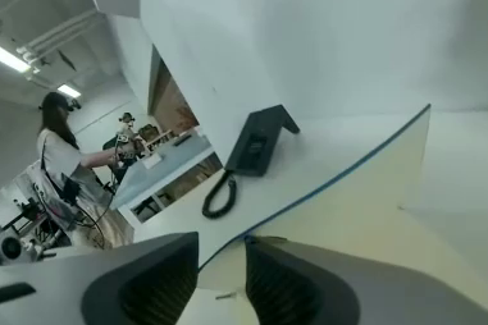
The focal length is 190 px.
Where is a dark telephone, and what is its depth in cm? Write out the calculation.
Location: (250, 158)
Opposite edges: (202, 209), (285, 110)
Apparent size = sqrt((285 - 202)**2 + (209 - 110)**2) = 129 px
Physical size ~ 30.7 cm
Distance = focal length * physical size / apparent size = 190 * 30.7 / 129 = 45.2 cm
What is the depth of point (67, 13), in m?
1.94
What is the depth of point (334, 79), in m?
0.42
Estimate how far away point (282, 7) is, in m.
0.41
